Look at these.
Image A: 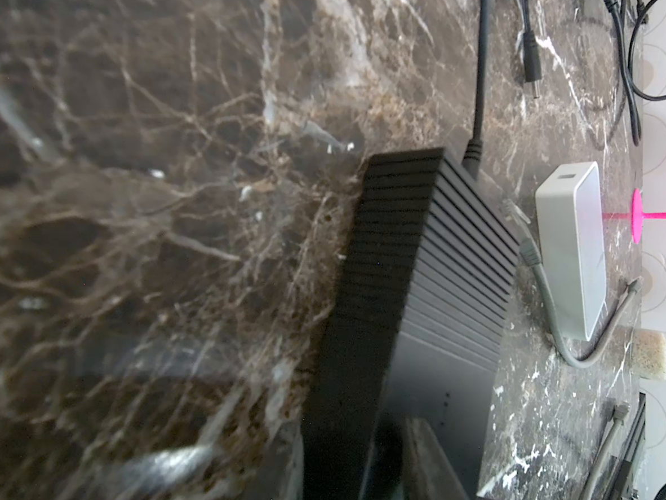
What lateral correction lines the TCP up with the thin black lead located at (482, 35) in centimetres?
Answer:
right 6.6 centimetres
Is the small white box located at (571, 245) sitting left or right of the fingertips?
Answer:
right
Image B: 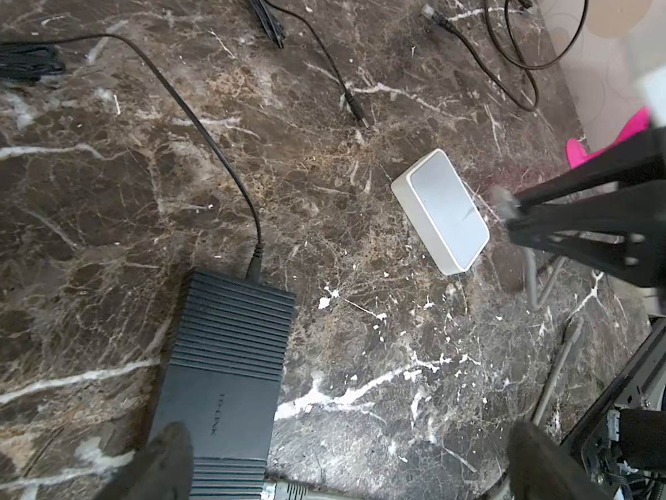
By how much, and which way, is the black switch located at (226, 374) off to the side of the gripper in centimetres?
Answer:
left 6.8 centimetres
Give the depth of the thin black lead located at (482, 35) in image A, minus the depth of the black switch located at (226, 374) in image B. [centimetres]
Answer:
-3.0 centimetres
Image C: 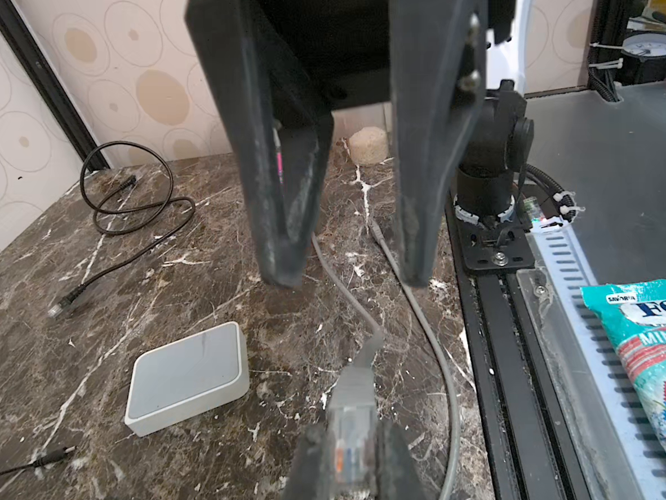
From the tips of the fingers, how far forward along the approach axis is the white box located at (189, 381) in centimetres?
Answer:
approximately 18.8 centimetres
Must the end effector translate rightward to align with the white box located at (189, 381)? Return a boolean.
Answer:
false
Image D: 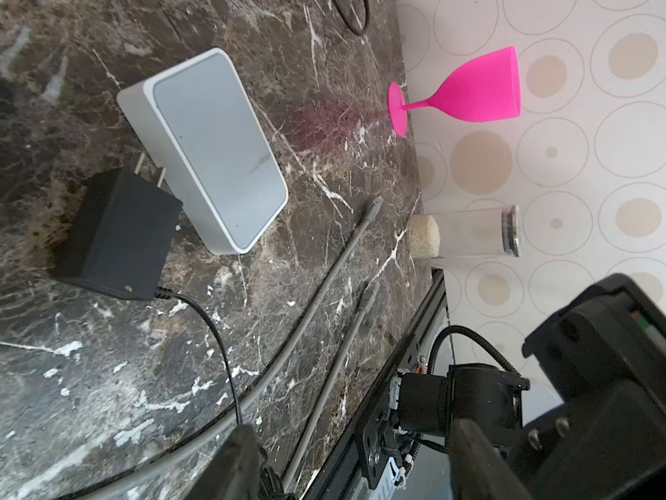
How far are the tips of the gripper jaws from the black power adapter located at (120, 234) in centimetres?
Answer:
approximately 13.2 centimetres
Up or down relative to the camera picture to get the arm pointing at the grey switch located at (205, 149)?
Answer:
up
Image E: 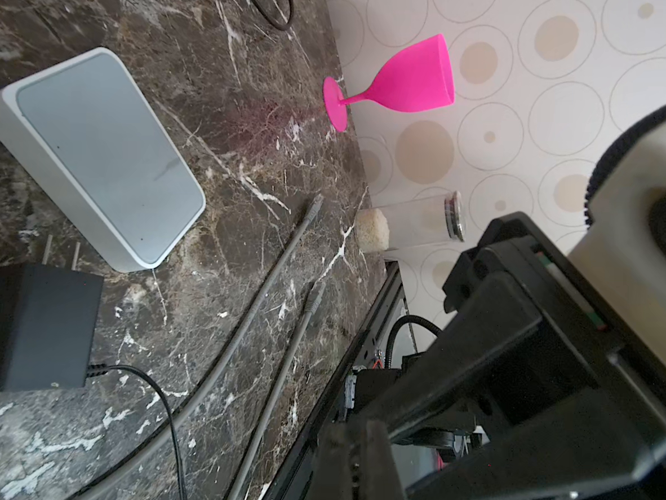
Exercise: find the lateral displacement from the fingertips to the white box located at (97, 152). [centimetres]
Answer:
left 12.8 centimetres
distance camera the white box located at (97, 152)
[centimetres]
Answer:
approximately 19.6 centimetres
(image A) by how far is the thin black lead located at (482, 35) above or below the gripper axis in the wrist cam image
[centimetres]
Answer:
up 8.3 centimetres
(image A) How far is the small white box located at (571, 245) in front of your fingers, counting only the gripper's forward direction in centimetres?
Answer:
approximately 14.4 centimetres
